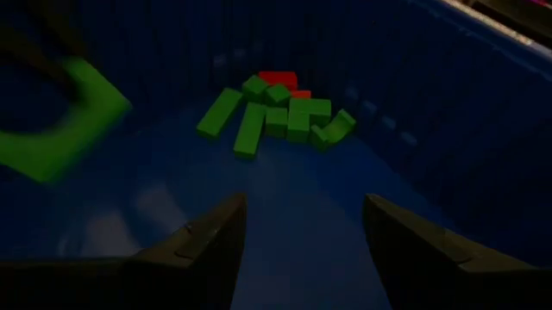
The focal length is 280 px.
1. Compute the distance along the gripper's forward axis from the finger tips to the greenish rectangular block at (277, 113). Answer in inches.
~11.5 in
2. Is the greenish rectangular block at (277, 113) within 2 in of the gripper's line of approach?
yes
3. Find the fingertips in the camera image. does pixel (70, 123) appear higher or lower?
higher
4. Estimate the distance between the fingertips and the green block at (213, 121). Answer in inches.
~11.8 in
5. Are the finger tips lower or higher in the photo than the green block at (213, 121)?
lower
